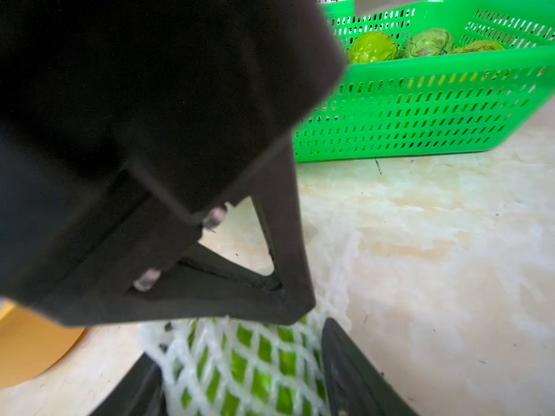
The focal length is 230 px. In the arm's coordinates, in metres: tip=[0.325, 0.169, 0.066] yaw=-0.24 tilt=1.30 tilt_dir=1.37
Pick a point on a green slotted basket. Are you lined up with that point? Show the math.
Green slotted basket: pixel (452, 103)
Where the gripper would land if it went straight down: (246, 337)
Gap right in the image ≈ 0.168 m
Gap up in the image ≈ 0.159 m
Image right, in the arm's axes = (cos(yaw), sin(yaw)) = (cos(-0.24), sin(-0.24)) = (0.971, -0.238)
Image up, in the arm's axes = (-sin(yaw), cos(yaw)) = (0.238, 0.971)
Move = gap right × image right + gap up × image up = 0.168 × (0.971, -0.238) + 0.159 × (0.238, 0.971) = (0.201, 0.114) m
New position = tip + move = (0.325, 0.169) + (0.201, 0.114) = (0.526, 0.283) m
Distance to move = √(0.201² + 0.114²) = 0.231 m
Lined up (within 0.02 m)? 0.231 ≥ 0.02, so no
